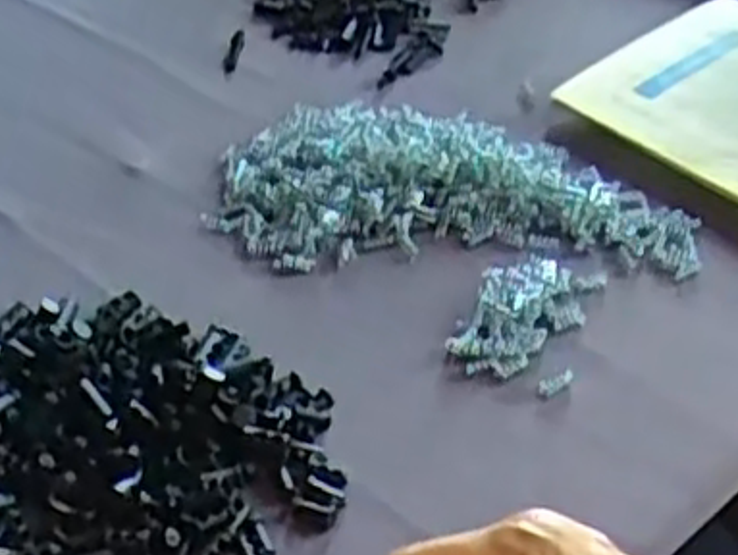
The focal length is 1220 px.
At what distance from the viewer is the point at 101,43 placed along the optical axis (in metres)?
0.730

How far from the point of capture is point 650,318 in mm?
511

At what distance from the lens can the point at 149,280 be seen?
544mm

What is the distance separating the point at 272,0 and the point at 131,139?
0.153 meters

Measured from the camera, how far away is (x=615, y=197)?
22.12 inches

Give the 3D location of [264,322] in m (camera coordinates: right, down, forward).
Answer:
(-0.044, 0.019, 0.519)

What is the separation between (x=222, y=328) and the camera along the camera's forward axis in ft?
1.695

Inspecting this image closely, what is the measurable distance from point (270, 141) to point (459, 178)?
10.5cm

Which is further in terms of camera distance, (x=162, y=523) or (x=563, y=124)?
(x=563, y=124)

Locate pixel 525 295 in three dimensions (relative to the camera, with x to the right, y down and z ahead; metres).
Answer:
(0.066, 0.008, 0.518)

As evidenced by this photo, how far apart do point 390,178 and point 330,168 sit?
29mm

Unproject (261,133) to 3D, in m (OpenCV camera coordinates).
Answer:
(-0.055, -0.072, 0.625)

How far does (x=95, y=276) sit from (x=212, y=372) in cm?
11.1

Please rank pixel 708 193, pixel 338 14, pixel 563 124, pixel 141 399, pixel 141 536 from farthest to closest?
pixel 338 14 > pixel 563 124 > pixel 708 193 > pixel 141 399 > pixel 141 536

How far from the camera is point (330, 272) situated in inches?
21.49

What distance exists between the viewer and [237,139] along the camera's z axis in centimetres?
63.0

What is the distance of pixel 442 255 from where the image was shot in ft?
1.808

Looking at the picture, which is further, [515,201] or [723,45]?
[723,45]

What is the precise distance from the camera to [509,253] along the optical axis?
1.798ft

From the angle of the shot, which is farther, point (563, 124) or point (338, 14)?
point (338, 14)

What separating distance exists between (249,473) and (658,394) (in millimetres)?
163

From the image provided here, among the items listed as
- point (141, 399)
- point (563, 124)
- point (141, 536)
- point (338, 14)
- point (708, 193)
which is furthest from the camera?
point (338, 14)

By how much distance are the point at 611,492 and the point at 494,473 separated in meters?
0.045
